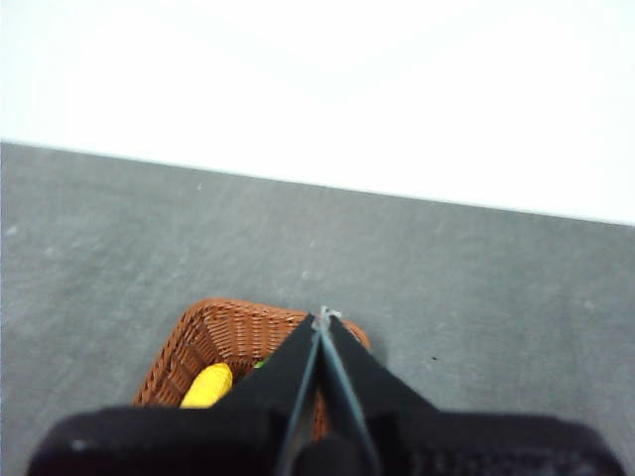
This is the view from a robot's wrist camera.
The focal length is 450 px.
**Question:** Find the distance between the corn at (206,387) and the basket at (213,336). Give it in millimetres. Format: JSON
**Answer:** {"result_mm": 65}

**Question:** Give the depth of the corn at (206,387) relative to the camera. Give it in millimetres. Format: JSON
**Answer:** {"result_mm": 409}

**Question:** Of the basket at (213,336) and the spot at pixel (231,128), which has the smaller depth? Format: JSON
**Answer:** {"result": "basket at (213,336)"}

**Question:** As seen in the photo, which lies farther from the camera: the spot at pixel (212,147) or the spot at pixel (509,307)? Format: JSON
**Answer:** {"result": "spot at pixel (212,147)"}

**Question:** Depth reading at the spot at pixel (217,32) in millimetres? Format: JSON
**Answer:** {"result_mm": 589}

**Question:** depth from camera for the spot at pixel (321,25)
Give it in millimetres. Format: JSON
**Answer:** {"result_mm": 557}

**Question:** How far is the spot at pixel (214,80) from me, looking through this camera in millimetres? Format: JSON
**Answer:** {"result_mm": 632}

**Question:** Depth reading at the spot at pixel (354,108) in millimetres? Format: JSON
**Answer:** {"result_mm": 619}

